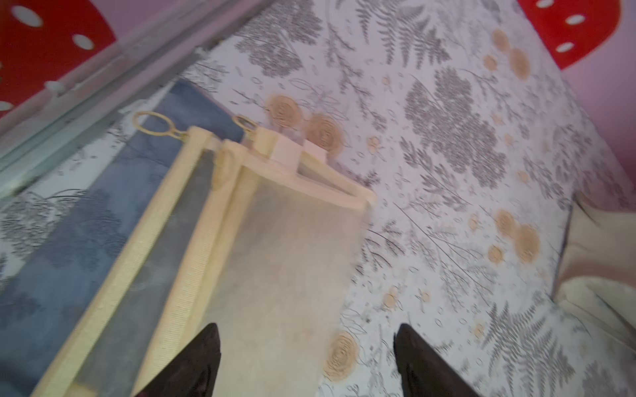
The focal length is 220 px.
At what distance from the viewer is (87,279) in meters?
0.144

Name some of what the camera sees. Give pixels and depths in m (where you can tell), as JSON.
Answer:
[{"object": "blue pouch", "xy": [86, 223], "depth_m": 0.148}, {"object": "cream-trimmed mesh pouch", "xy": [275, 258]}]

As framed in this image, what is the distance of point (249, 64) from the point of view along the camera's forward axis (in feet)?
0.641

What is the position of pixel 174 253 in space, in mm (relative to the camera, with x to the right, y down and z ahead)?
(-95, 31, 155)

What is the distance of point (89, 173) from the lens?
6.01 inches

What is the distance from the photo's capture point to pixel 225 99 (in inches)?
7.35

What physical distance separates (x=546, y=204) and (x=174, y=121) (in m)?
0.430

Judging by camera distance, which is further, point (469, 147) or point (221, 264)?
point (469, 147)

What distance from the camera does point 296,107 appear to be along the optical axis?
0.668ft

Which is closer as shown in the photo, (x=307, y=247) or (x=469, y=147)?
(x=307, y=247)

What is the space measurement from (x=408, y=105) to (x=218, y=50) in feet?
0.631

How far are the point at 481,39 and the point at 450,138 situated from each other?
0.467 ft

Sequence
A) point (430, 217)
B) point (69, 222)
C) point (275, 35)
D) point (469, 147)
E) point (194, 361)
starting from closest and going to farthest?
1. point (194, 361)
2. point (69, 222)
3. point (275, 35)
4. point (430, 217)
5. point (469, 147)

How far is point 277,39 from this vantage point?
205 mm

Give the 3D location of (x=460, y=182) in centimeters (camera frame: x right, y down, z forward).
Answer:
(16.9, -2.5, 25.0)

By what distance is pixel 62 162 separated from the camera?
0.150 m

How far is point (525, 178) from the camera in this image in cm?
28.0

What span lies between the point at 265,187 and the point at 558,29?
44.2 centimetres
